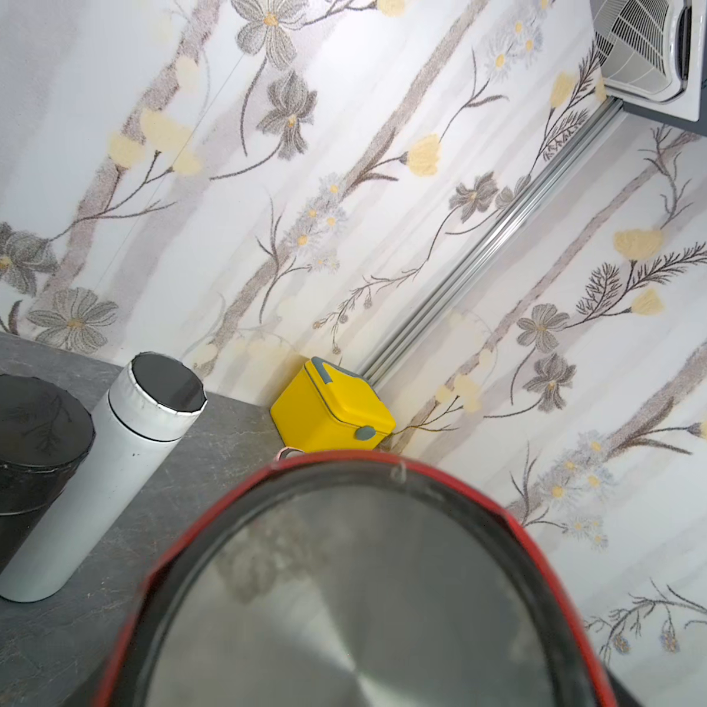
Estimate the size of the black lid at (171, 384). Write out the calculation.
Real size ≈ 6.0 cm
Edges: (135, 357), (202, 407)
Apparent size = √((202 - 135)² + (407 - 357)²) = 84 px
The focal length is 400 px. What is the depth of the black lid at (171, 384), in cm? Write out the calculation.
Distance from the camera = focal length × real size / apparent size = 400 × 6.0 / 84 = 28.6 cm
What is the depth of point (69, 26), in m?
0.41
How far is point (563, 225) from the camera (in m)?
0.84
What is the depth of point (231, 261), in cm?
65.8
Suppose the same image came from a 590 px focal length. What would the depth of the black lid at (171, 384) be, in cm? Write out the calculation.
Distance from the camera = focal length × real size / apparent size = 590 × 6.0 / 84 = 42.1 cm
